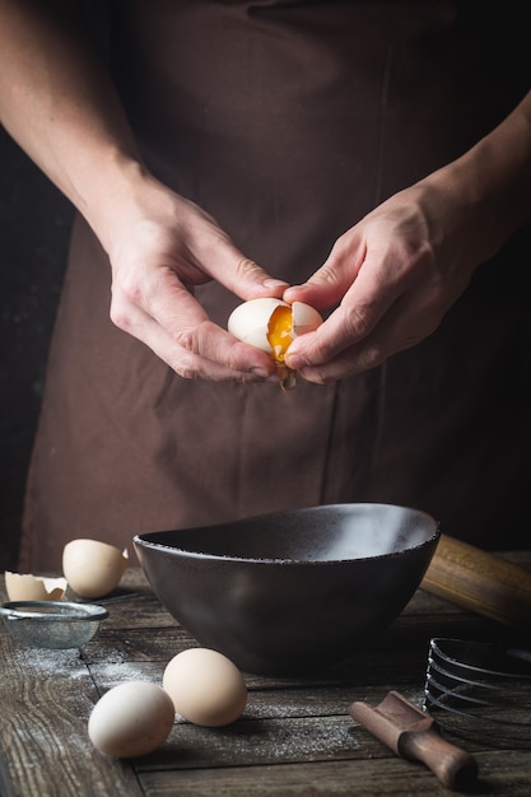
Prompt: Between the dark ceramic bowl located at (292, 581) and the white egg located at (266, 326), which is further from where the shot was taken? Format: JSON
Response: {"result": "white egg"}

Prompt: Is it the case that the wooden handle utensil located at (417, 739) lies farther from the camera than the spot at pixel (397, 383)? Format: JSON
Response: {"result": false}

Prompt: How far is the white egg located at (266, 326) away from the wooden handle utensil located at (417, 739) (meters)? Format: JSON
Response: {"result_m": 0.4}

